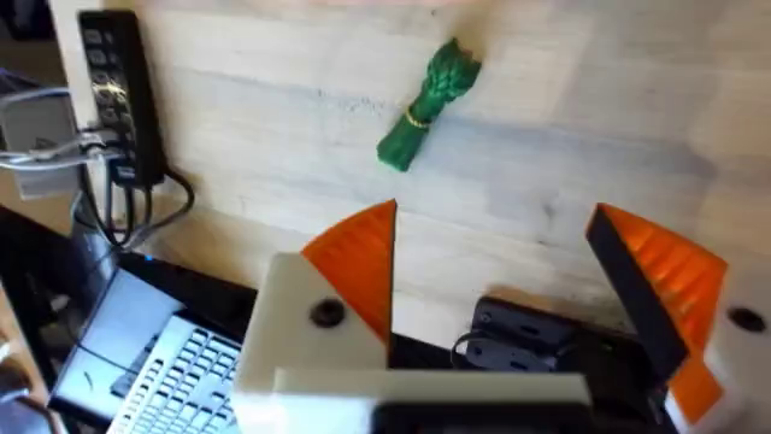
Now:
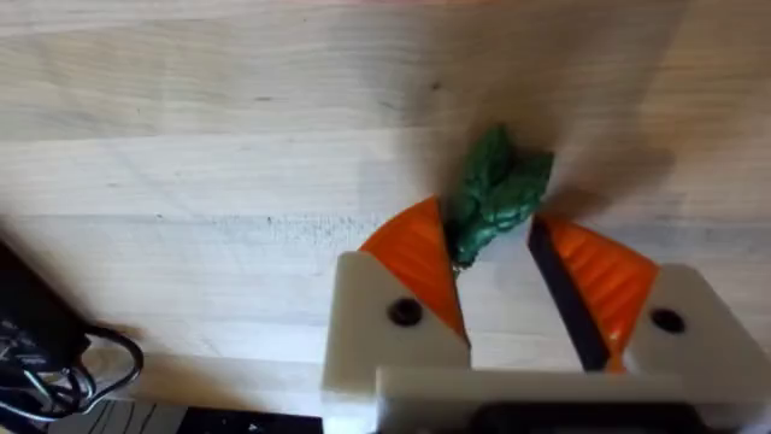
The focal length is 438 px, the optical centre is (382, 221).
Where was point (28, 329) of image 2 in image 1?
[135, 151]
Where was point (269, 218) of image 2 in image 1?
[319, 91]
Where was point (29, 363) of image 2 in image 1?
[122, 176]
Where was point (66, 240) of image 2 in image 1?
[188, 90]
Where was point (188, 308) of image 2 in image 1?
[242, 164]
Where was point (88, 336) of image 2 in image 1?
[165, 176]
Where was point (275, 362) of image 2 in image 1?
[284, 227]
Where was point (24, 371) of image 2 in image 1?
[112, 182]
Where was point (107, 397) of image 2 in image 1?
[151, 241]
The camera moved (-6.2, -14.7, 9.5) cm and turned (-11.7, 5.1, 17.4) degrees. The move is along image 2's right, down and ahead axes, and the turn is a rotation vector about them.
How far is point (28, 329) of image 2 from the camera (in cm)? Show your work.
In image 1: (135, 151)
Lens distortion: small
With the camera's turn undone = (135, 151) rotated by (11.7, -5.1, -17.4) degrees = (45, 143)
Disparity in y = 143 − 329 = -186 px
Pixels from centre = 143 − 221 = -78 px
Depth = (focal length × move down − pixels from centre × move ahead) / disparity = (438 × (-14.7) − (-78) × 9.5) / (-186) = (-6438.6 − (-741)) / (-186) = -5697.6 / (-186) = 30.6 cm
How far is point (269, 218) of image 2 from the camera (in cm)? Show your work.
In image 1: (319, 91)
Lens distortion: small
With the camera's turn undone = (319, 91) rotated by (11.7, -5.1, -17.4) degrees = (217, 18)
Disparity in y = 18 − 218 = -200 px
Pixels from centre = 18 − 221 = -203 px
Depth = (focal length × move down − pixels from centre × move ahead) / disparity = (438 × (-14.7) − (-203) × 9.5) / (-200) = (-6438.6 − (-1928.5)) / (-200) = -4510.1 / (-200) = 22.6 cm
